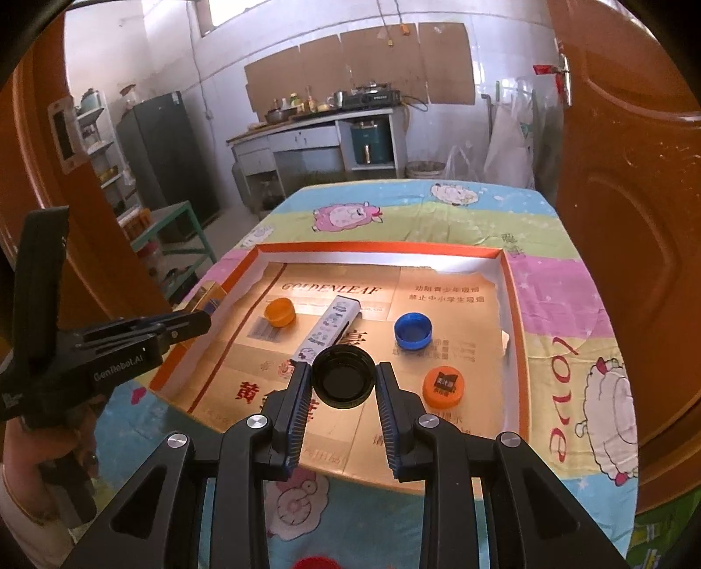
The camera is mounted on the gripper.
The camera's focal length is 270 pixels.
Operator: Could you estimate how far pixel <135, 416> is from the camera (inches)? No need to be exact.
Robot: 8
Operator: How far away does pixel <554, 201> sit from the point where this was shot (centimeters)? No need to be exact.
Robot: 100
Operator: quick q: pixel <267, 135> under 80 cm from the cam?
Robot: Nope.
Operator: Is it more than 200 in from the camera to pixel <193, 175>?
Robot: Nope.
